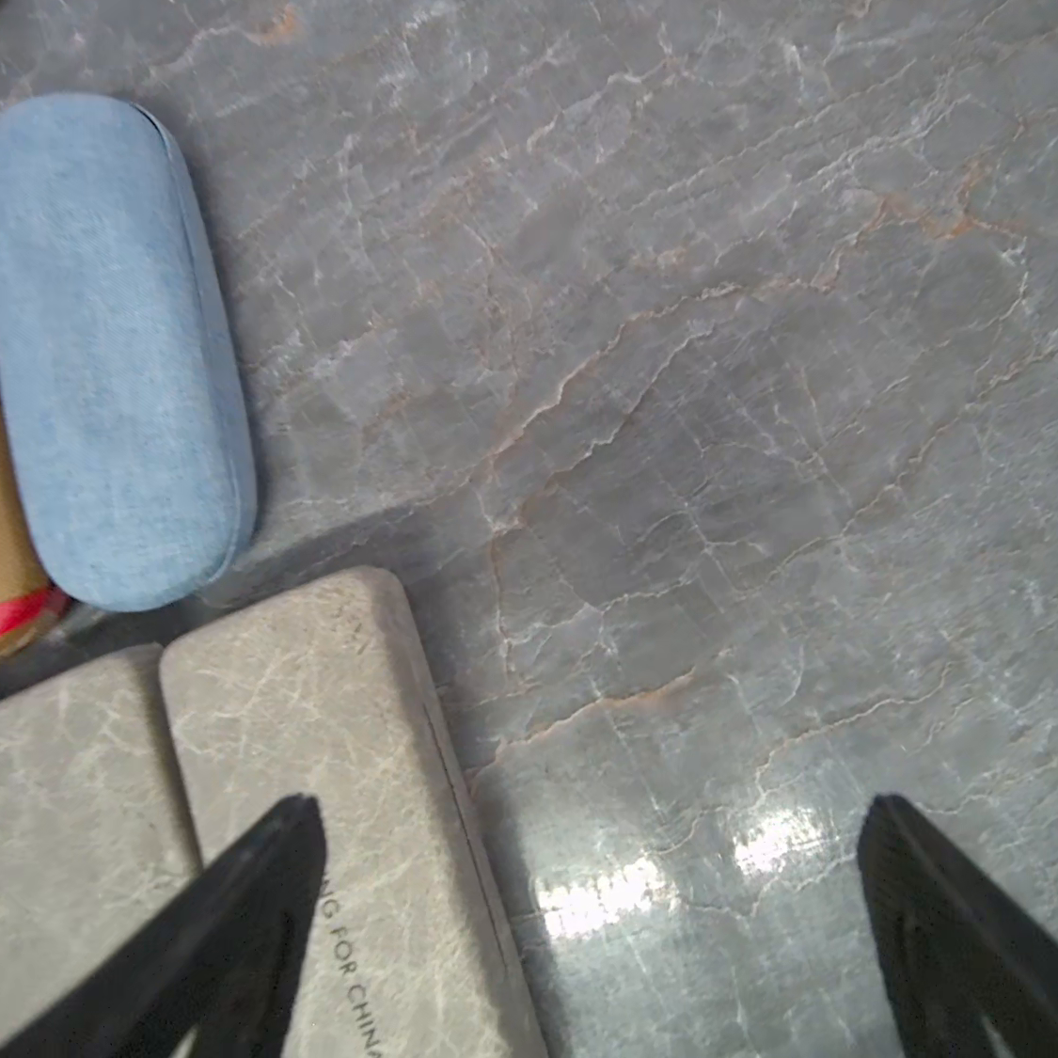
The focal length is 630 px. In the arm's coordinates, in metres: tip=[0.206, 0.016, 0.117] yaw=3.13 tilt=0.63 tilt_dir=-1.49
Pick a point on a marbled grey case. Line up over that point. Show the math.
Marbled grey case: at (342, 760)
Going straight down, the gripper lands at: (606, 708)
Offset right in the picture ~ -0.073 m
Offset up in the picture ~ -0.009 m
Picture right, in the arm's axes = (cos(yaw), sin(yaw)) = (cos(3.13), sin(3.13)) = (-1.000, 0.012)
Picture up, in the arm's axes = (-sin(yaw), cos(yaw)) = (-0.012, -1.000)
Move = offset right * picture right + offset up * picture up = -0.073 * (-1.000, 0.012) + (-0.009) * (-0.012, -1.000) = (0.073, 0.008) m
New position = tip + move = (0.206, 0.016) + (0.073, 0.008) = (0.279, 0.024) m
Length of the move = sqrt(0.073**2 + 0.008**2) = 0.073 m
Lined up to begin with (within 0.02 m)? 0.073 >= 0.02, so no
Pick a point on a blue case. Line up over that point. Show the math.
Blue case: at (112, 348)
Going straight down, the gripper lands at: (606, 708)
Offset right in the picture ~ -0.158 m
Offset up in the picture ~ 0.104 m
Picture right, in the arm's axes = (cos(yaw), sin(yaw)) = (cos(3.13), sin(3.13)) = (-1.000, 0.012)
Picture up, in the arm's axes = (-sin(yaw), cos(yaw)) = (-0.012, -1.000)
Move = offset right * picture right + offset up * picture up = -0.158 * (-1.000, 0.012) + 0.104 * (-0.012, -1.000) = (0.157, -0.106) m
New position = tip + move = (0.206, 0.016) + (0.157, -0.106) = (0.363, -0.090) m
Length of the move = sqrt(0.157**2 + (-0.106)**2) = 0.189 m
Lined up to begin with (within 0.02 m)? 0.189 >= 0.02, so no
